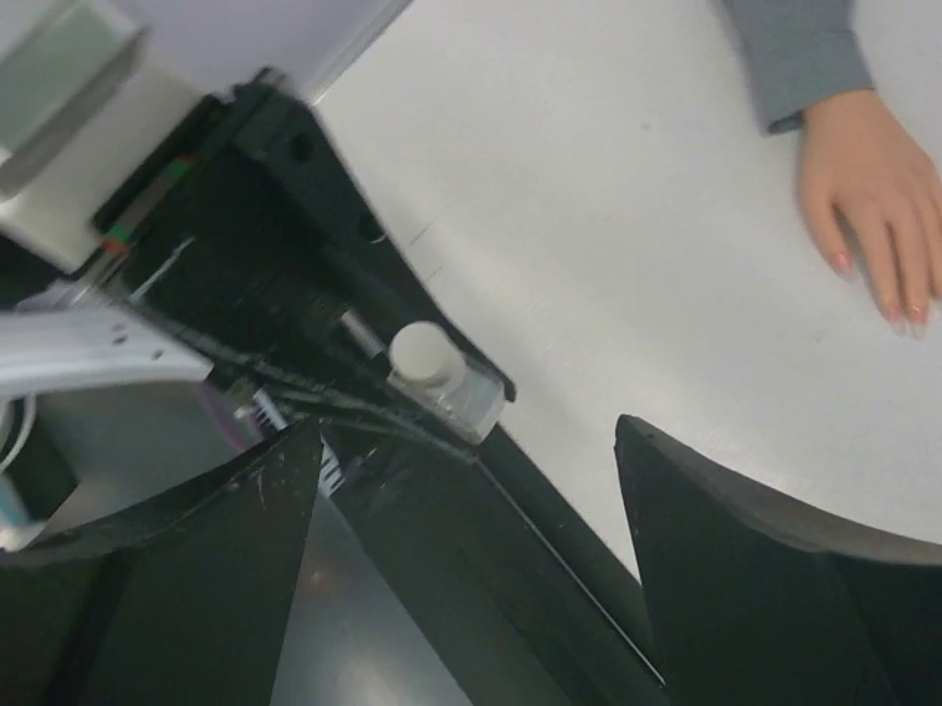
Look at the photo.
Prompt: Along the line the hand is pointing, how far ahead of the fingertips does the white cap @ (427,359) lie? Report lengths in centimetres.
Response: approx. 1.7 cm

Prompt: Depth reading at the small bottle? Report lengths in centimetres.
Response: approx. 16.6 cm

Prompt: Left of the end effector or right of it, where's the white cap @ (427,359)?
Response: left

